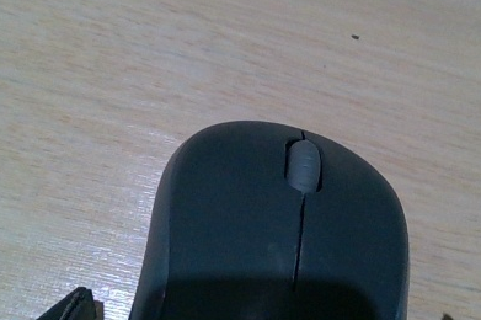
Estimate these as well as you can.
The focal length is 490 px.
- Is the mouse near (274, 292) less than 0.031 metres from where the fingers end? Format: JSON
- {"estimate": true}
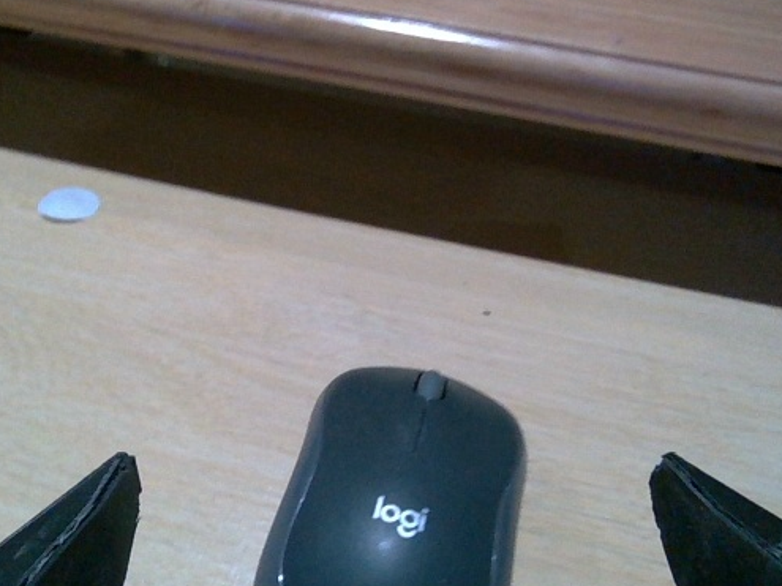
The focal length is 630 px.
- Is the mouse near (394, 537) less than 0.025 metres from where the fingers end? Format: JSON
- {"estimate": false}
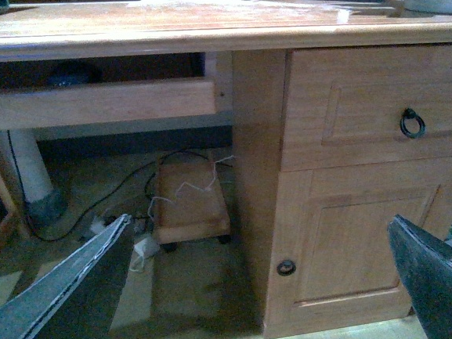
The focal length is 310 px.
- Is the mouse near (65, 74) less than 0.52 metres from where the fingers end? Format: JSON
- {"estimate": true}
